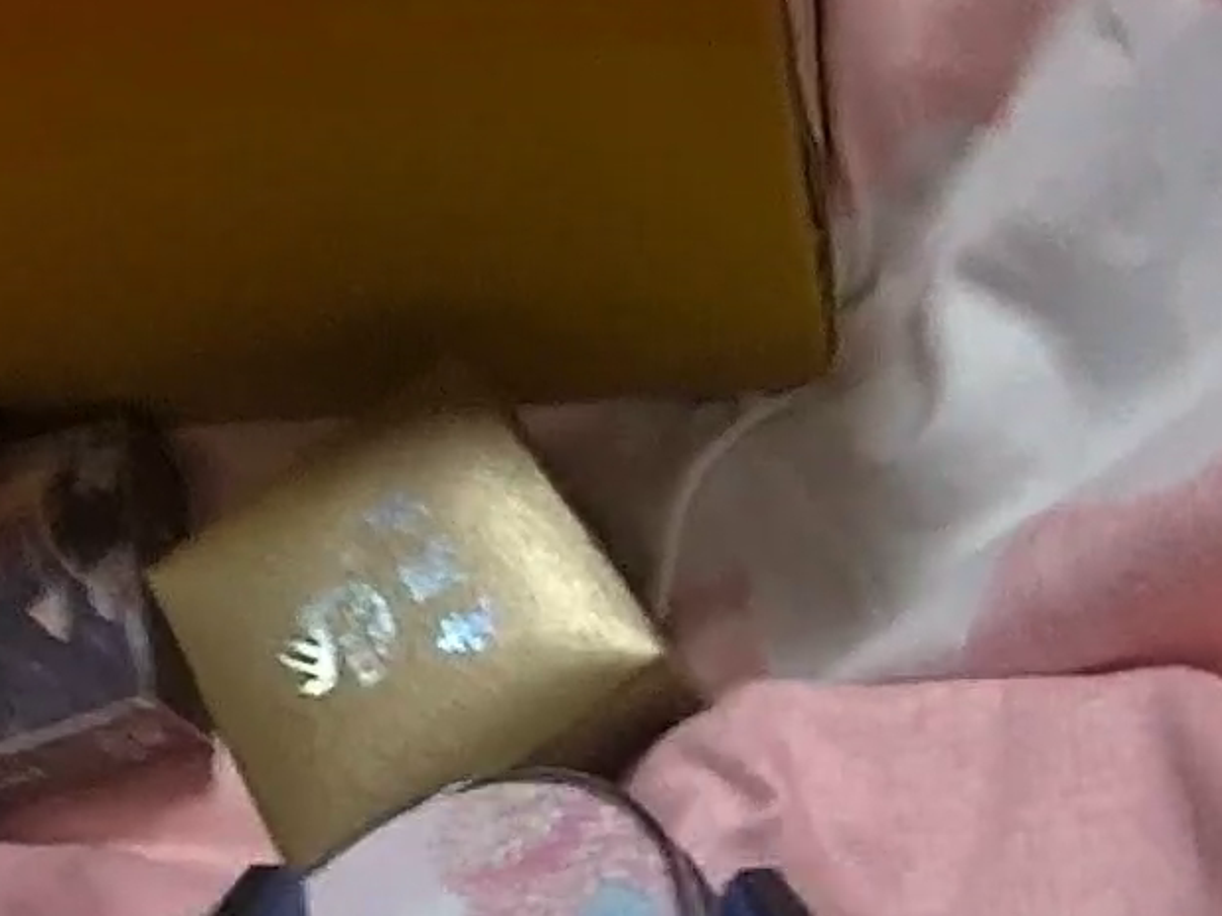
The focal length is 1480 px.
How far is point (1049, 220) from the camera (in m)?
0.20
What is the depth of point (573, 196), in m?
0.20
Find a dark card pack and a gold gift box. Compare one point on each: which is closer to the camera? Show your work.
Dark card pack: at (48, 609), depth ≈ 23.6 cm
Gold gift box: at (411, 616), depth ≈ 19.5 cm
Comparison: 19.5 < 23.6
Answer: gold gift box
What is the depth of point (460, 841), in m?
0.15
